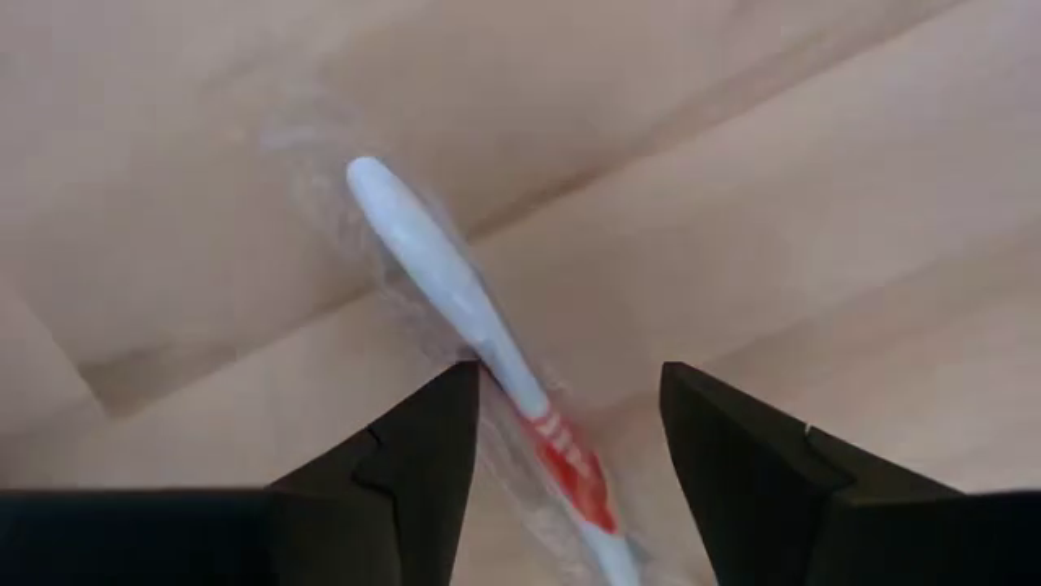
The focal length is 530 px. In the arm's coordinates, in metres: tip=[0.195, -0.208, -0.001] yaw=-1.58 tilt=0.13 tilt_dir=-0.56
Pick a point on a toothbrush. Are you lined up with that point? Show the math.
Toothbrush: at (413, 236)
Going straight down, the gripper lands at: (564, 365)
Error right in the image ≈ -0.032 m
Error up in the image ≈ 0.032 m
Image right, in the arm's axes = (cos(yaw), sin(yaw)) = (cos(-1.58), sin(-1.58)) = (-0.009, -1.000)
Image up, in the arm's axes = (-sin(yaw), cos(yaw)) = (1.000, -0.009)
Move = error right × image right + error up × image up = -0.032 × (-0.009, -1.000) + 0.032 × (1.000, -0.009) = (0.032, 0.032) m
New position = tip + move = (0.195, -0.208) + (0.032, 0.032) = (0.227, -0.176) m
Distance to move = √(0.032² + 0.032²) = 0.045 m
Lined up (within 0.02 m)? 0.045 ≥ 0.02, so no
